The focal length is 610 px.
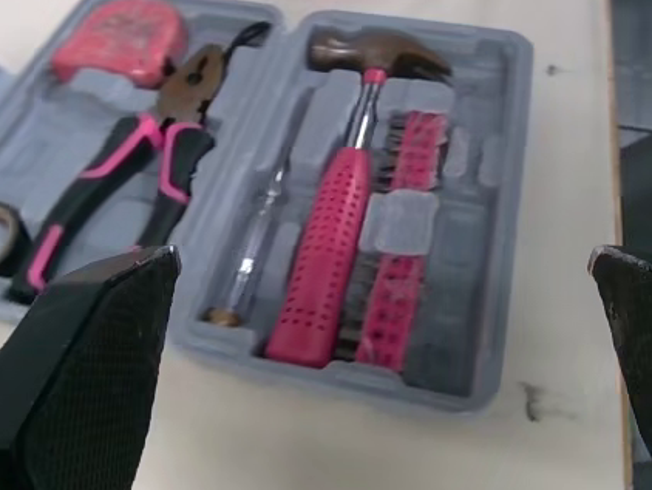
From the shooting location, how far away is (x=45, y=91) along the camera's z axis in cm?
31.2

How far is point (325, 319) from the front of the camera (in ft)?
0.753

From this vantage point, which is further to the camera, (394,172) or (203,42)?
(203,42)

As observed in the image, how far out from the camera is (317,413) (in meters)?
0.224

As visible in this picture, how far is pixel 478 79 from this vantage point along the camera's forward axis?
301 millimetres

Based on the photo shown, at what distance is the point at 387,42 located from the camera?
30.6cm

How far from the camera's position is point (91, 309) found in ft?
0.233

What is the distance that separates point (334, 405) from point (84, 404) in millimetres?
165

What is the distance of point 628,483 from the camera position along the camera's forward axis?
208 mm

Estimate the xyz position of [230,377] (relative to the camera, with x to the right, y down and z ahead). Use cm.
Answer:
(-3.6, 4.9, 23.2)

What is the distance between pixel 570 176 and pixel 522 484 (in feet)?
0.463

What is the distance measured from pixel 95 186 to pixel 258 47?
115mm

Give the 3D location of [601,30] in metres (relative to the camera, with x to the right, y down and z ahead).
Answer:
(0.156, -0.121, 0.337)

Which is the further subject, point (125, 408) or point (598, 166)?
point (598, 166)

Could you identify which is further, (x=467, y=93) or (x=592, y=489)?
(x=467, y=93)

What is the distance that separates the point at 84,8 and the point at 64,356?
1.080 feet

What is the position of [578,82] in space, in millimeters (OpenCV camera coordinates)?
(132, -85, 314)

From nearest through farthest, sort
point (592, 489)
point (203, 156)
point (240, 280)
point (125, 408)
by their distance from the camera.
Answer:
point (125, 408), point (592, 489), point (240, 280), point (203, 156)

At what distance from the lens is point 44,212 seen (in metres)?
0.269

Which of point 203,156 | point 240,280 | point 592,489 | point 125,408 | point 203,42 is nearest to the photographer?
point 125,408

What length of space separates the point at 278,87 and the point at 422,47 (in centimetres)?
7.5

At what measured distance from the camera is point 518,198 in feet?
0.840

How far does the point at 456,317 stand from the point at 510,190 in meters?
0.063
